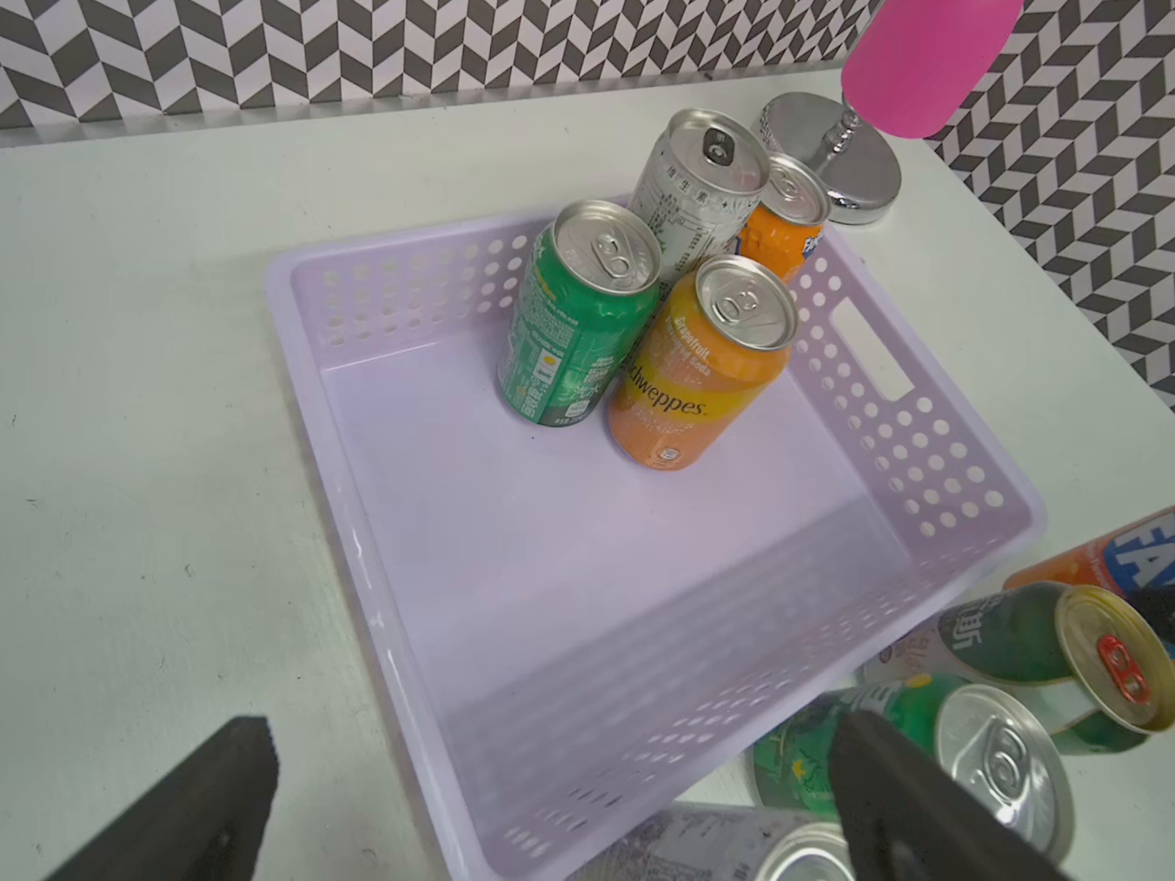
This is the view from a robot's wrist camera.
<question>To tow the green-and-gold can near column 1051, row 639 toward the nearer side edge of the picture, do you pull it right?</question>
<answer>yes</answer>
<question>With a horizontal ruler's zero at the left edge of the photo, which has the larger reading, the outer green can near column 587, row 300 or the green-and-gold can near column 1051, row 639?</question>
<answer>the green-and-gold can</answer>
